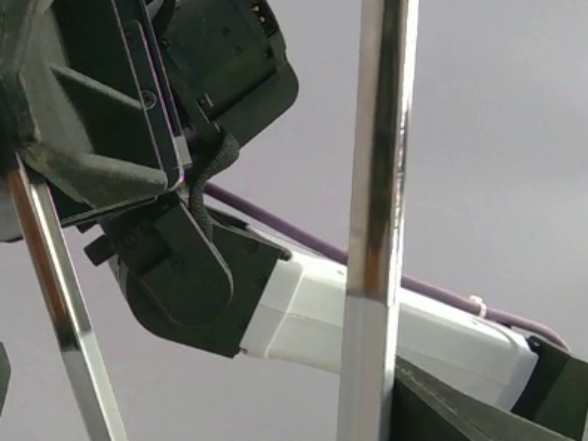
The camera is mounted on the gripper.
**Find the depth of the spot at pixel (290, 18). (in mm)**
707

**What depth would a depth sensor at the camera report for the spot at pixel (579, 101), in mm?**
789

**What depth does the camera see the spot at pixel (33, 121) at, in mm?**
103

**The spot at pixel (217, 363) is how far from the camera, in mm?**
722

